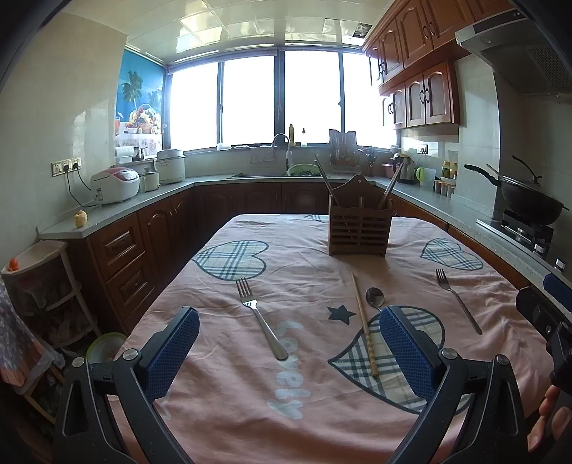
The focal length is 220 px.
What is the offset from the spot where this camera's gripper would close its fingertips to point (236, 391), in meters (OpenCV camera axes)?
(-0.059, 0.126, 0.067)

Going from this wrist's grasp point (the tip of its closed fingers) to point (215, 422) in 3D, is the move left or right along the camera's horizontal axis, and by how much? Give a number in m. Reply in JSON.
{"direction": "left", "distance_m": 0.074}

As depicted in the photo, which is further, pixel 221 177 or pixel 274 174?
pixel 274 174

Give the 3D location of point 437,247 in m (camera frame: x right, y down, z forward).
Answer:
(0.430, 0.009, 0.538)

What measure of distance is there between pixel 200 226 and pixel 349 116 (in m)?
1.881

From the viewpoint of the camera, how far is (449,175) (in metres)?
1.224

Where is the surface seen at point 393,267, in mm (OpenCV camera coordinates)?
(233, 52, 453)

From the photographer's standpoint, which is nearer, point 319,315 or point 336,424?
point 336,424

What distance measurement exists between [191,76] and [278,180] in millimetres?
1858

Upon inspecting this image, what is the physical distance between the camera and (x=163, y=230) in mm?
1229

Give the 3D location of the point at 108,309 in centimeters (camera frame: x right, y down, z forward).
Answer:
(-85.6, 31.1, 74.3)

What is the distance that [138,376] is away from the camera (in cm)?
5.2

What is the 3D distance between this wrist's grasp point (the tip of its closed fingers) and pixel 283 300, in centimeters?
23.1

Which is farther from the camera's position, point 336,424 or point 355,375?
point 355,375

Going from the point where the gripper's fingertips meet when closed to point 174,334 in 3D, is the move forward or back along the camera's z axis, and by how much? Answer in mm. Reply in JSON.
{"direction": "back", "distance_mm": 52}

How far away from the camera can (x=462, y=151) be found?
33.93 inches

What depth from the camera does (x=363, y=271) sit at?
0.439 meters

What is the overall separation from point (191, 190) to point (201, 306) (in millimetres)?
1499

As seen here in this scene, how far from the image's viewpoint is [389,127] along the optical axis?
1.729 m

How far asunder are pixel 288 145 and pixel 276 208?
2.222 ft

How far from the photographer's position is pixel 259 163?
2.054 metres

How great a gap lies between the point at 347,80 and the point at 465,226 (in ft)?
6.968

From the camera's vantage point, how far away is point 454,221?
2.160ft

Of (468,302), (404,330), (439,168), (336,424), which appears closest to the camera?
(404,330)

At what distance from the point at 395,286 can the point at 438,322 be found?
0.120m

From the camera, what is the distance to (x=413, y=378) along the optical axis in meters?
0.064

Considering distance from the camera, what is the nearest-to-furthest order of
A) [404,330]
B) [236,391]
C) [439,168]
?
[404,330] < [236,391] < [439,168]
